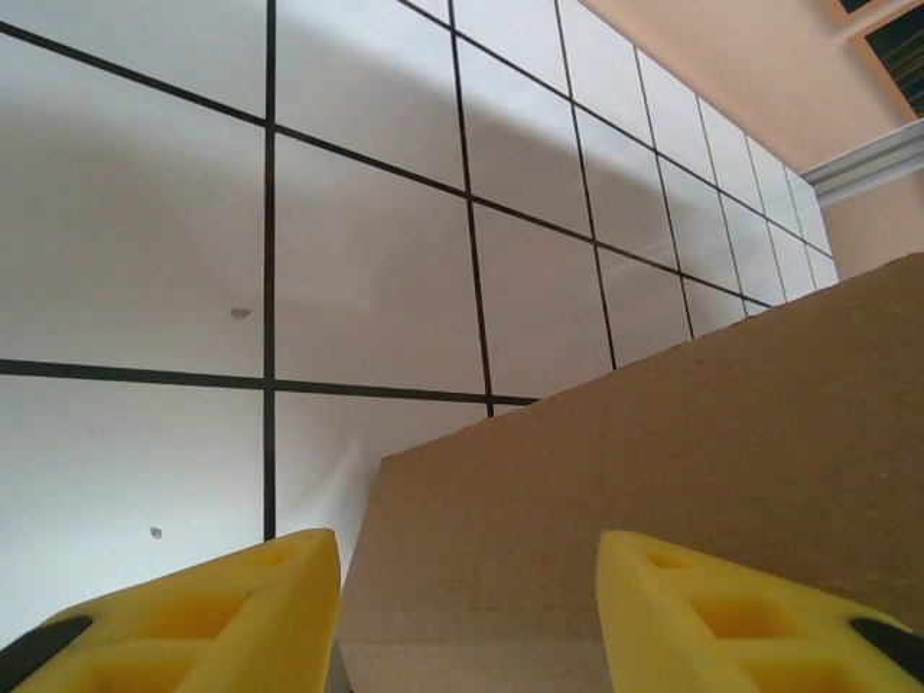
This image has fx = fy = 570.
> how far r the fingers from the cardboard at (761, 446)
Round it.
It's 5 centimetres.
